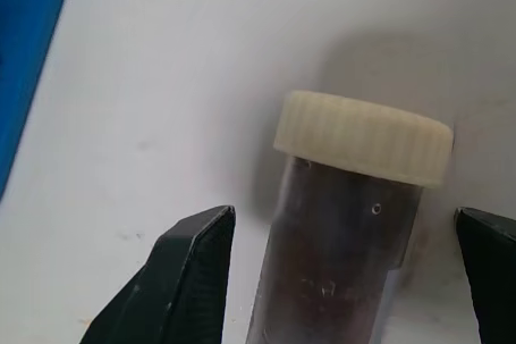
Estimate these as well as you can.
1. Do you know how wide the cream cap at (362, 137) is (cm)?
1.3
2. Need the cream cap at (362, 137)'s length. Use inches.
1.4
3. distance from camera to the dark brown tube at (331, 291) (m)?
0.089
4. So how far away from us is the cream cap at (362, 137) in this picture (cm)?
8.2
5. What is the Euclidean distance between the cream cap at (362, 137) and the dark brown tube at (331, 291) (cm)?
3.1
